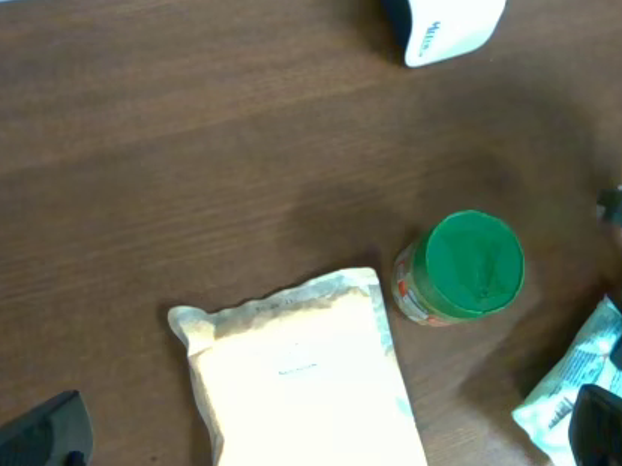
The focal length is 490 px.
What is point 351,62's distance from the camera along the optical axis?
0.43 metres

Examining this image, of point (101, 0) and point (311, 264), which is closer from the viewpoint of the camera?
point (311, 264)

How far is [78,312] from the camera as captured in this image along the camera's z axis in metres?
0.34

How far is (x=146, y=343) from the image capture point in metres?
0.34

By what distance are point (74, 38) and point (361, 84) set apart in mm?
238

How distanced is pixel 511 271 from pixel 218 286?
0.20 metres

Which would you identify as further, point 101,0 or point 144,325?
point 101,0

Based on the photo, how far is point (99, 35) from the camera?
40.7cm

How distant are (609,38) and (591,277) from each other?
0.25 meters

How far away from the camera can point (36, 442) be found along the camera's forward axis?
0.08m

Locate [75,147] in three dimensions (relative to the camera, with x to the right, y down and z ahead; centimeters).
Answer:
(-17.8, -6.5, 37.7)

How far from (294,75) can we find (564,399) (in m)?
0.33

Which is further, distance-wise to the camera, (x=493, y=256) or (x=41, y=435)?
(x=493, y=256)

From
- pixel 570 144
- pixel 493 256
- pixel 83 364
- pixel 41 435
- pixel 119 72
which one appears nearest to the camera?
pixel 41 435

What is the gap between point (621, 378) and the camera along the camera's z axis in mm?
333

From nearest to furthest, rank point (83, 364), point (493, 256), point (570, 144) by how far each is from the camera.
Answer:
1. point (493, 256)
2. point (83, 364)
3. point (570, 144)

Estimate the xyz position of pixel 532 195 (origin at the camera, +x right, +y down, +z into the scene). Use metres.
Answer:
(0.190, -0.032, 0.408)

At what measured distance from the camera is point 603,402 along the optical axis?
0.08m

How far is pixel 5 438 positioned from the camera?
74 millimetres

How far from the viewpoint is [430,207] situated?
394 mm

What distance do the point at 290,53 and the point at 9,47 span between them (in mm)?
221

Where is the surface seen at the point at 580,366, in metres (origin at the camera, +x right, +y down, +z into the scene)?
(0.192, 0.095, 0.334)

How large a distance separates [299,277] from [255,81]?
0.17 meters
